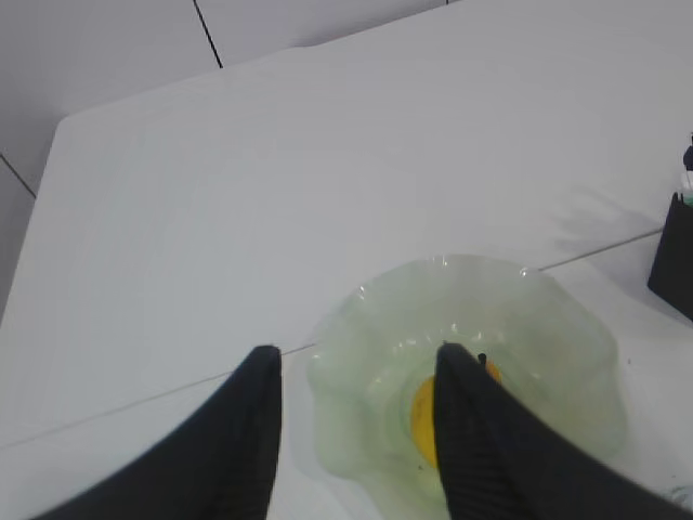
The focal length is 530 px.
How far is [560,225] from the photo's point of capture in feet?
1.734

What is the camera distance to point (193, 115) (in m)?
0.850

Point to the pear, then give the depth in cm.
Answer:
[422, 417], 36.3 cm

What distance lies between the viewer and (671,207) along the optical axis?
0.393 metres

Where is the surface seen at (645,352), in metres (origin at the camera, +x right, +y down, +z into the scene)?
(0.233, 0.086, 0.419)

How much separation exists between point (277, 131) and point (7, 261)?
1.954 feet

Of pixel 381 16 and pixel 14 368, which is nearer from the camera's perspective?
pixel 14 368

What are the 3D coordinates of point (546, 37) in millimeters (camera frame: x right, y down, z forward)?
(291, -300, 784)

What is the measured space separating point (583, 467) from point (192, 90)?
3.071ft

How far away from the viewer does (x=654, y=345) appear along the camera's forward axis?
1.384 ft

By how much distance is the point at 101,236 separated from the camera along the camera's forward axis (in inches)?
26.63

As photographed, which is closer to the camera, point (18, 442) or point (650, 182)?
point (18, 442)

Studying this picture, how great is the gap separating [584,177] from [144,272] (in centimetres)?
49.6

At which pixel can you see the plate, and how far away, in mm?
[563, 325], 401 mm

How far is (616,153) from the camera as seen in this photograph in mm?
583

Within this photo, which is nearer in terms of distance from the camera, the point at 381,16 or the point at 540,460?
the point at 540,460

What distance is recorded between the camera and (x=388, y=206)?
1.976 ft

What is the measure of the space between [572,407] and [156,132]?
2.326ft

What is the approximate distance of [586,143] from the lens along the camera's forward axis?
604 mm
